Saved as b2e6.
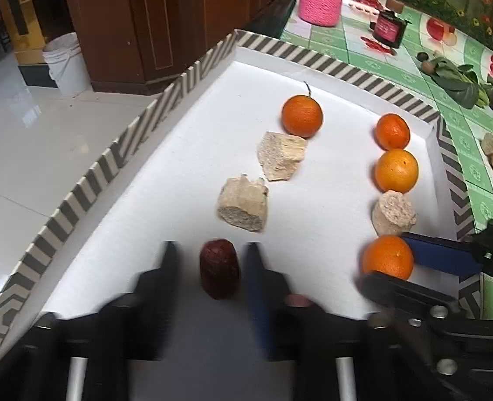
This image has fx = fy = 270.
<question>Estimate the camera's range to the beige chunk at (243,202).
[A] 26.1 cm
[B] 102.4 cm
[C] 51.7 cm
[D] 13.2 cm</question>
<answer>[D]</answer>
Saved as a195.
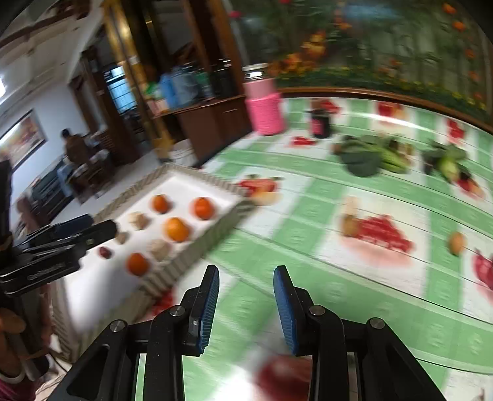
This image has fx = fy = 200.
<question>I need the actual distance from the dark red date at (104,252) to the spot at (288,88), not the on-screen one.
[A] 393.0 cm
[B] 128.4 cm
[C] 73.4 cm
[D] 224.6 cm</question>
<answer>[B]</answer>
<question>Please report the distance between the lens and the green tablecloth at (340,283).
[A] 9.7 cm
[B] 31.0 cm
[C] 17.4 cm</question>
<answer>[C]</answer>
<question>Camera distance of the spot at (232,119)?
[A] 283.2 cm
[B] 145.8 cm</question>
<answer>[B]</answer>
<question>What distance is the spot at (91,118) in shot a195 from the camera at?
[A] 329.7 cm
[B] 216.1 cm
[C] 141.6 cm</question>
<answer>[A]</answer>
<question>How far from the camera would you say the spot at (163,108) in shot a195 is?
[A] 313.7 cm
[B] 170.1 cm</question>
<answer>[B]</answer>
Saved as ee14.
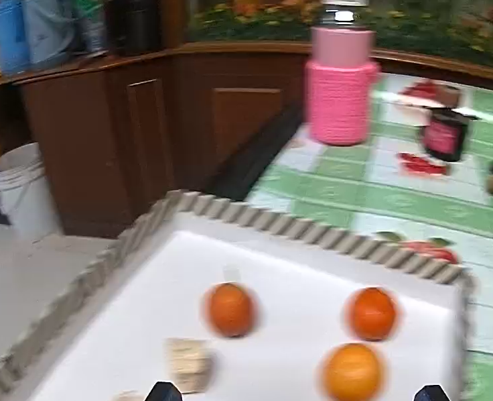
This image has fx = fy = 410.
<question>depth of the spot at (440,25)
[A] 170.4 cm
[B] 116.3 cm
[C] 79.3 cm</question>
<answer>[B]</answer>
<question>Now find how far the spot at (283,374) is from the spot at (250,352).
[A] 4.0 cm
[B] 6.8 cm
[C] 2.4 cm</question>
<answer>[C]</answer>
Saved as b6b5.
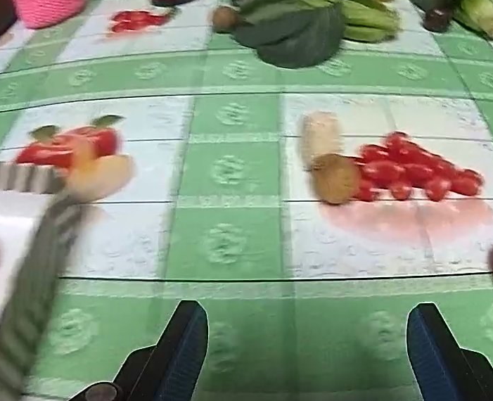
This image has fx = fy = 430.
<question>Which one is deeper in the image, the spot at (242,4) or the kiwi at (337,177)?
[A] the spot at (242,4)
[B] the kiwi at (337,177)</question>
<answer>[A]</answer>
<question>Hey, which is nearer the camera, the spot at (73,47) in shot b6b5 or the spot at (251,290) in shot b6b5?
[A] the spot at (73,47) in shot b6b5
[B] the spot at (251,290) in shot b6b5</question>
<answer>[B]</answer>
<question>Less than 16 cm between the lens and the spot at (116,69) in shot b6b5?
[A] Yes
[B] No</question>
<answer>[B]</answer>
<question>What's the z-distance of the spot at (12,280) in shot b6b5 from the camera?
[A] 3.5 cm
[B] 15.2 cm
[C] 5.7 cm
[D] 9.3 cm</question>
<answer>[B]</answer>
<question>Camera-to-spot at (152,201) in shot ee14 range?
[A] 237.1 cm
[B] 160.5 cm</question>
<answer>[B]</answer>
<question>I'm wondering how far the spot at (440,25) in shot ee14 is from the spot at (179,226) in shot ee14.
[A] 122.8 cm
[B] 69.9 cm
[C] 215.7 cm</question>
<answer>[A]</answer>
